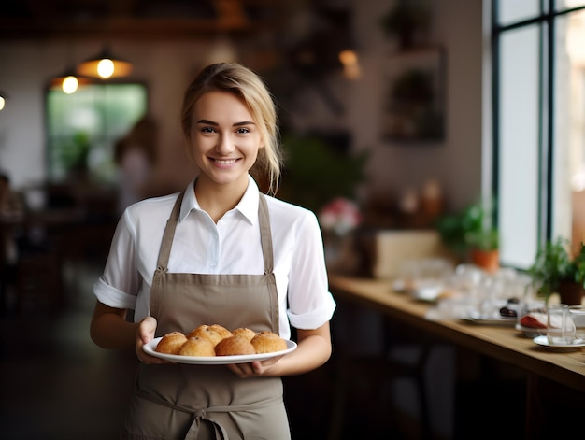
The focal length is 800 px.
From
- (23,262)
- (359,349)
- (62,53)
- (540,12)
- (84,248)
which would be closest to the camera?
(540,12)

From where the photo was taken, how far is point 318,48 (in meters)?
6.37

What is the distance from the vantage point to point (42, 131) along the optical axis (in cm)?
782

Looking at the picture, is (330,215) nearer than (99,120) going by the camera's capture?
Yes

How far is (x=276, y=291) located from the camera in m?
1.83

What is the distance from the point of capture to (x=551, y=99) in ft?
12.1

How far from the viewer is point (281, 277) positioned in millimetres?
1853

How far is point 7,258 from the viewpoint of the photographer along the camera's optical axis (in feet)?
16.8

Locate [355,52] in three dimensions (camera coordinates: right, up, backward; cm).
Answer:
(46, 122, -588)

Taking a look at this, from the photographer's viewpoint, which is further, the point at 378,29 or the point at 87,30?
the point at 87,30

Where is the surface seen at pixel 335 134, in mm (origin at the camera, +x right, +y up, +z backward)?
(337, 659, -6230)

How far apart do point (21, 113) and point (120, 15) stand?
1880 millimetres

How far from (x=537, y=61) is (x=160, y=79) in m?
6.05

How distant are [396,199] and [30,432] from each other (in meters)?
2.65

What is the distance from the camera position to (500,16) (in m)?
4.02

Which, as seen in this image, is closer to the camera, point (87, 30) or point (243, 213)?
point (243, 213)

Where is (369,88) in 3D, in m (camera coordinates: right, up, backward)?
(0.55, 0.94, -5.76)

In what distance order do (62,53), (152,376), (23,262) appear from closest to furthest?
1. (152,376)
2. (23,262)
3. (62,53)

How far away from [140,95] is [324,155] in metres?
4.87

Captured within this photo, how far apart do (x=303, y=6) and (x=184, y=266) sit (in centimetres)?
561

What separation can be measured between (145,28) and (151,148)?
1308 millimetres

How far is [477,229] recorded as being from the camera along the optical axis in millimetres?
3961

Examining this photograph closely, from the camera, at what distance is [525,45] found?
3869mm
